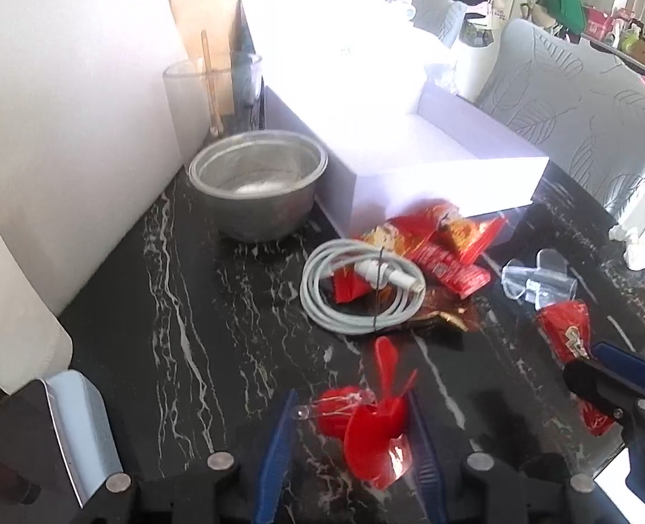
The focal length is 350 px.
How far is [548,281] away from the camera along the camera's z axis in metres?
0.218

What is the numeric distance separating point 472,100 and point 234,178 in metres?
2.521

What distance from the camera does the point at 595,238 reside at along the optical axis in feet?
0.976

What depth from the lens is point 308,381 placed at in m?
0.182

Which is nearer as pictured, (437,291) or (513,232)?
(437,291)

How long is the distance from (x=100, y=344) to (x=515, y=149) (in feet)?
1.351

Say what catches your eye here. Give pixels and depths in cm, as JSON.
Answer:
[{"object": "white box", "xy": [443, 184], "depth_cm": 25.5}, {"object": "red propeller", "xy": [377, 435], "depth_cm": 9.3}, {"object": "table", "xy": [204, 332], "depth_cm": 20.2}]

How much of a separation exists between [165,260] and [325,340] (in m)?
0.135

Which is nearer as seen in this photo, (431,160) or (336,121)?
(431,160)

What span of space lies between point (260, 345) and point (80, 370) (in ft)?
0.402

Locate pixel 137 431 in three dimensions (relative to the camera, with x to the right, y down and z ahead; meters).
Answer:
(-0.103, 0.088, 0.154)

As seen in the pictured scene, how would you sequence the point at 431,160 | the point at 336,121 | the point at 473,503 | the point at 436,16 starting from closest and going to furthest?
the point at 473,503, the point at 431,160, the point at 336,121, the point at 436,16

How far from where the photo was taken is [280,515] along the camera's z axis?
13.1cm

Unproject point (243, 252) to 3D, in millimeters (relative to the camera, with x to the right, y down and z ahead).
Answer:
(-57, -7, 250)

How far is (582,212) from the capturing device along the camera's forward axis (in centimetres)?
33.2

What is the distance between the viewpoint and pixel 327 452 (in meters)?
0.154

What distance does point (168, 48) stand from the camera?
29.7 cm

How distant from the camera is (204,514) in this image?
0.178 feet
